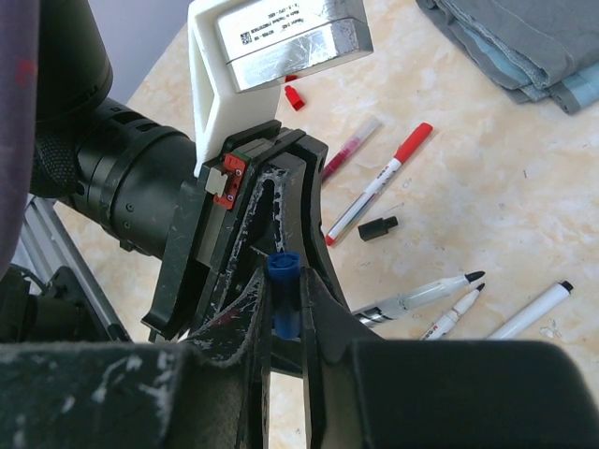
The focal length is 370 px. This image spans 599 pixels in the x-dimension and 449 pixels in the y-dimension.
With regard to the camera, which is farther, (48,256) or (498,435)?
(48,256)

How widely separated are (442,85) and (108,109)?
0.973ft

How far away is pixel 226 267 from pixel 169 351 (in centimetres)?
11.1

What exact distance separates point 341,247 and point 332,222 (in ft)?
0.090

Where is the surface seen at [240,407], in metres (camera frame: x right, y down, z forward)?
(-0.009, 0.028, 0.056)

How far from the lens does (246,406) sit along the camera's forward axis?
0.063 m

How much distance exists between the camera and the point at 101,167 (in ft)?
0.502

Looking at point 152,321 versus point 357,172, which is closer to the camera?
point 152,321

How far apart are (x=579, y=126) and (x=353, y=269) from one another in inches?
8.17

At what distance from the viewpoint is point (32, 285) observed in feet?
1.739

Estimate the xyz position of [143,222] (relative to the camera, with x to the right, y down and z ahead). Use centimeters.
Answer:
(-6.5, -0.2, 15.3)

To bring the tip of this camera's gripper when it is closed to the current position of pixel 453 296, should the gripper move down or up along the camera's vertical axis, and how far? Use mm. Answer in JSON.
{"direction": "down", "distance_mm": 33}

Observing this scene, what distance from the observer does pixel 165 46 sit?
65.6cm

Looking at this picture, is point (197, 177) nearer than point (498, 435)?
No

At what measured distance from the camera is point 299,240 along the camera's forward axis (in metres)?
0.152

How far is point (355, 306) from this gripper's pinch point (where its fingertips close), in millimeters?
178

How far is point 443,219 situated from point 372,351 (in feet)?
0.952

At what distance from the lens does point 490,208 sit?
0.943 ft

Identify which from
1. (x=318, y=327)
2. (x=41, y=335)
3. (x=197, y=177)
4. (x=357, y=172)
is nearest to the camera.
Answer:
(x=318, y=327)

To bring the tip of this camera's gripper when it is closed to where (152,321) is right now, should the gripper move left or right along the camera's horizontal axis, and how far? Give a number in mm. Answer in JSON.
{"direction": "left", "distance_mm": 59}

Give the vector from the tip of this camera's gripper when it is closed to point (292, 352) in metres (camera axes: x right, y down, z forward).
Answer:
(0.001, 0.038, 0.022)

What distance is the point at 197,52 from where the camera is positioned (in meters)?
0.108

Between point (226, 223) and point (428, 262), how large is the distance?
0.210 meters

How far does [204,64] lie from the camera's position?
0.361 ft

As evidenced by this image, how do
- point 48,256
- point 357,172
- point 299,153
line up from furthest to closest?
point 48,256 > point 357,172 > point 299,153

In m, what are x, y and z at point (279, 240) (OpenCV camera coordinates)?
(-0.007, 0.005, 0.137)

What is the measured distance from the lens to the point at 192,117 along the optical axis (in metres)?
0.513
